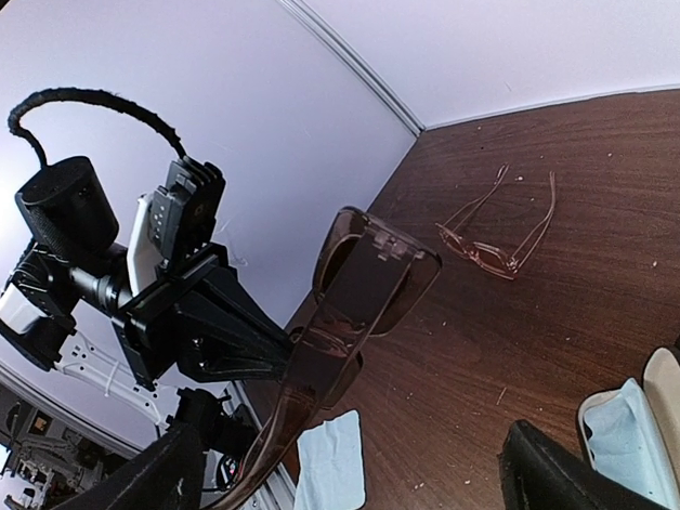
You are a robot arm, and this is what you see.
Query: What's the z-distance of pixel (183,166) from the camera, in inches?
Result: roughly 6.8 inches
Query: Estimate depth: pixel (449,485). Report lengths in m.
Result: roughly 0.288 metres
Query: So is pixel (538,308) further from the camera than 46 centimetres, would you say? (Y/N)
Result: N
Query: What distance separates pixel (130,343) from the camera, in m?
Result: roughly 0.186 metres
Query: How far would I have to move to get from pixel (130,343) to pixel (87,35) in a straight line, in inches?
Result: roughly 28.0 inches
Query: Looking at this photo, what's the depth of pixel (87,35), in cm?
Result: roughly 52.4 centimetres
